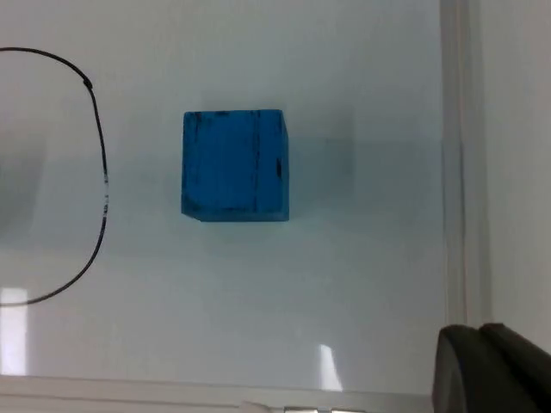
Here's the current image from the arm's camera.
**Who is nearer to the camera, pixel (286, 372) or pixel (473, 397)?**
Pixel (473, 397)

**What's the depth to pixel (77, 348)?**
30.2 cm

**Estimate the real-world distance between pixel (473, 397) and pixel (301, 137).**
22.8 cm

**Checking: how far is pixel (193, 292) from my camera right now?**
29.9 cm

**How much distance separates the camera from pixel (95, 209)?**
31.1 cm

**Please give distance of pixel (193, 292) from pixel (286, 372).**
6.8 cm

